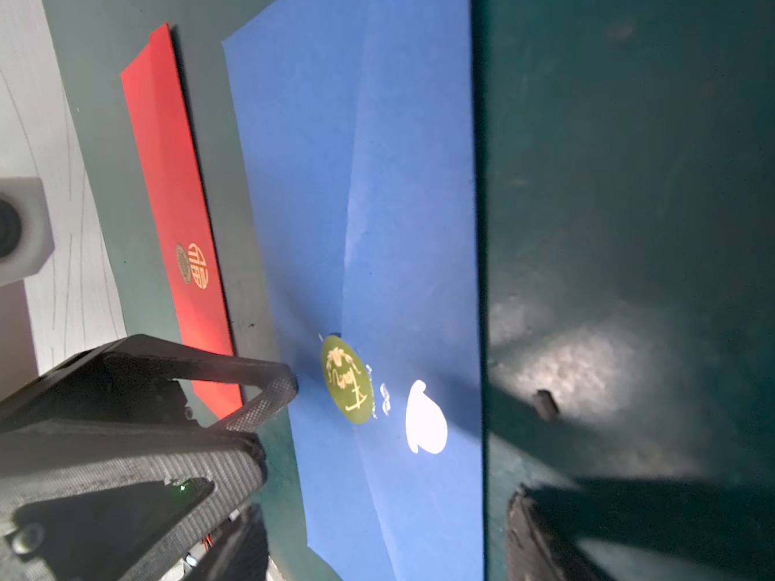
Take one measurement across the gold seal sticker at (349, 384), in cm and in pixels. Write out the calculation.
Physical span ≈ 3.1 cm
Edge pixels: (333, 334), (362, 423)
Apparent span = √((362 - 333)² + (423 - 334)²) = 94 px
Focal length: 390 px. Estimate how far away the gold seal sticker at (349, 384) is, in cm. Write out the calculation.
Distance from the camera = focal length · physical span / apparent span = 390 · 3.1 / 94 = 12.9 cm
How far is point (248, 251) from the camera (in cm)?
17.5
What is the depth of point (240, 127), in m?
0.15
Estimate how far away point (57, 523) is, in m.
0.11
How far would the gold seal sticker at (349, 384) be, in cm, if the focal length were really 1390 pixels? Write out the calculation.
Distance from the camera = focal length · physical span / apparent span = 1390 · 3.1 / 94 = 45.8 cm
